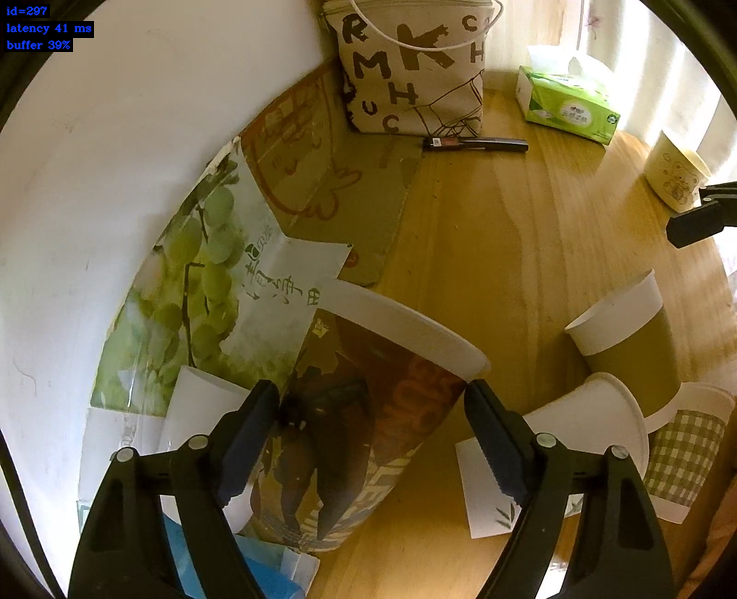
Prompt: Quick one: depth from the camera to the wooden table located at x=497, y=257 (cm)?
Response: 19.2 centimetres.

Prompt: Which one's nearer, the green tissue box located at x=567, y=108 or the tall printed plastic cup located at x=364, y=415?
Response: The tall printed plastic cup.

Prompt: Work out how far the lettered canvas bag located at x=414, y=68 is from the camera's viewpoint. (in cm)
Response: 18.2 centimetres.

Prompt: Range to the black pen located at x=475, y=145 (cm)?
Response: 24.0 centimetres.

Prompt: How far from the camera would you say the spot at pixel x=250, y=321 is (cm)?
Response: 19.1 centimetres.

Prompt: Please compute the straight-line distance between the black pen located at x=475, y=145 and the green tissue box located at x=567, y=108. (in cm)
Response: 15.4 centimetres.

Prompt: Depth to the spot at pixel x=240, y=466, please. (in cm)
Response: 6.9 centimetres.

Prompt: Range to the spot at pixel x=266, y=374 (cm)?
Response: 17.9 centimetres.

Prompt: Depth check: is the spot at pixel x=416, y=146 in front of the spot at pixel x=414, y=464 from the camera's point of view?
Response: Nope.

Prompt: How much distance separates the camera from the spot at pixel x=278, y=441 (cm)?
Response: 10.0 centimetres.

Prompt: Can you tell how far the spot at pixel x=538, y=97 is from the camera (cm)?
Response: 22.0 centimetres.

